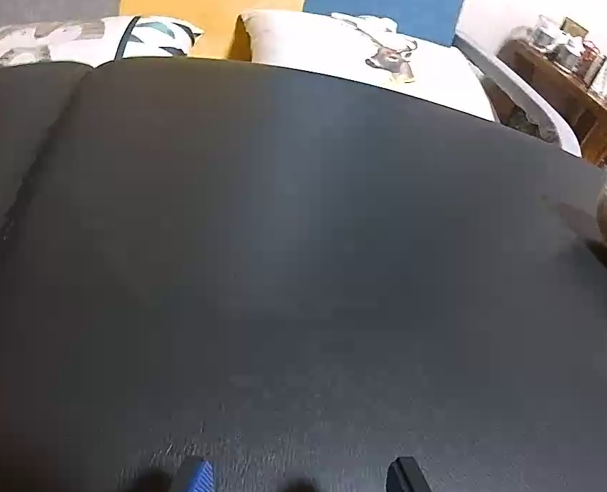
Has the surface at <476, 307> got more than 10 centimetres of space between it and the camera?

yes

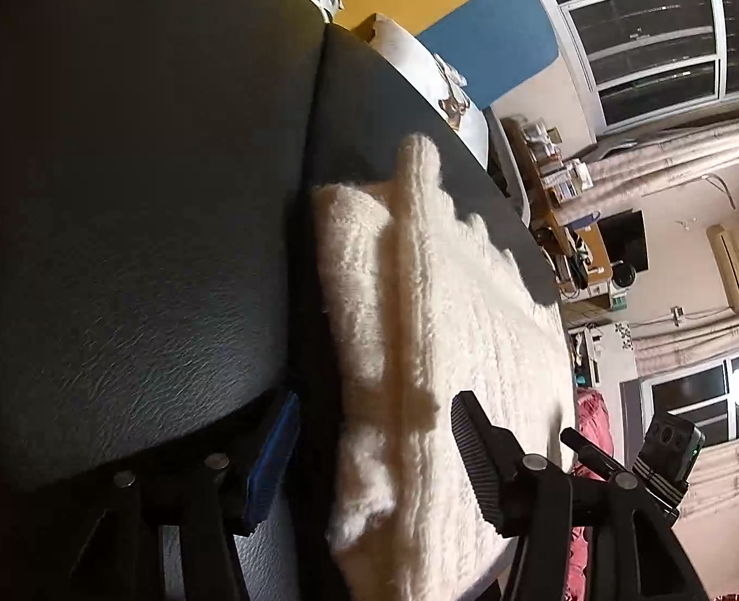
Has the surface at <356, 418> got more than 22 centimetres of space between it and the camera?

no

